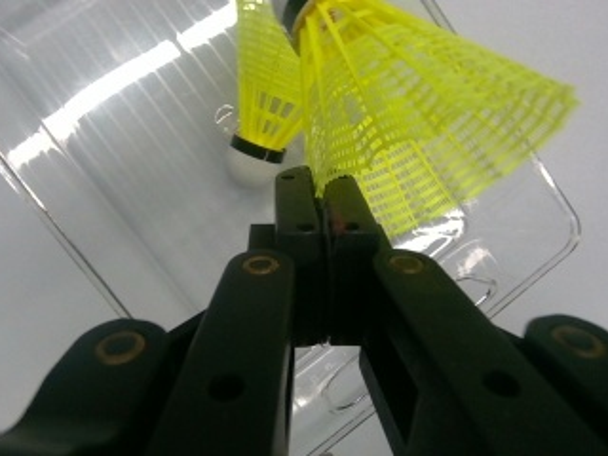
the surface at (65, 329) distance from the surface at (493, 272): 0.237 m
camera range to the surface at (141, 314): 0.212 m
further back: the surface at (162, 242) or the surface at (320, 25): the surface at (162, 242)
